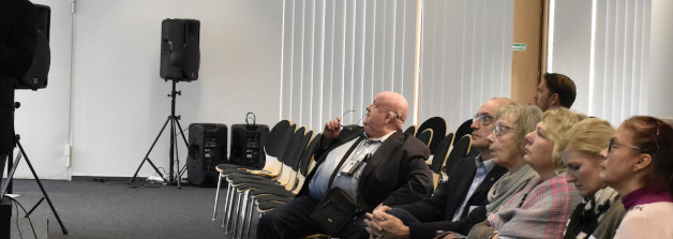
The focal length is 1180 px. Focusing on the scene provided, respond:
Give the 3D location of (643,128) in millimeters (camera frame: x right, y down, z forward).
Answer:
(752, 21, 2858)

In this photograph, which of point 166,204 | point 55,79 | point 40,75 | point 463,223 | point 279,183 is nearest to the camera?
point 463,223

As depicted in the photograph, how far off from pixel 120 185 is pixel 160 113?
104cm

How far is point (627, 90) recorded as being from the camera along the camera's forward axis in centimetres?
1342

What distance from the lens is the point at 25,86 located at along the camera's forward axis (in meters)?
5.32

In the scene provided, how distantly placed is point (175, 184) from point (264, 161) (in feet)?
3.28

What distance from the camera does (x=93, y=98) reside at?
12829mm

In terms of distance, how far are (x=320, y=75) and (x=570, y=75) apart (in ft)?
9.31

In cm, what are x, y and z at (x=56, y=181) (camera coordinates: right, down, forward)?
(-297, 66, 1257)

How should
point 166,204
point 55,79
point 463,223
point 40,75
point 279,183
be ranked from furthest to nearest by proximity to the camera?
point 55,79 → point 166,204 → point 279,183 → point 40,75 → point 463,223

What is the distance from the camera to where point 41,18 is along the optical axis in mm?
8488

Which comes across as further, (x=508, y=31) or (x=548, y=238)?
(x=508, y=31)

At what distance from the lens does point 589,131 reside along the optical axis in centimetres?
320

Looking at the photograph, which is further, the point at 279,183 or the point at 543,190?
the point at 279,183

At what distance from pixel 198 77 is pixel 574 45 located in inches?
167

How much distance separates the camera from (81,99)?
505 inches

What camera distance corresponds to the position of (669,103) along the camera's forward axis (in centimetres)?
831

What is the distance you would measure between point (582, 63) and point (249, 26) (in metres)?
3.79

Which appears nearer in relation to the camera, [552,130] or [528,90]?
[552,130]

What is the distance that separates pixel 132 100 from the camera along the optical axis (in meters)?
12.9

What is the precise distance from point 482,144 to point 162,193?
7.34 meters

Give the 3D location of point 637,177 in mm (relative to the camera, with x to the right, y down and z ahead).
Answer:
(734, 141, 2844)

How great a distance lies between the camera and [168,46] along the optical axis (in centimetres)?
1233
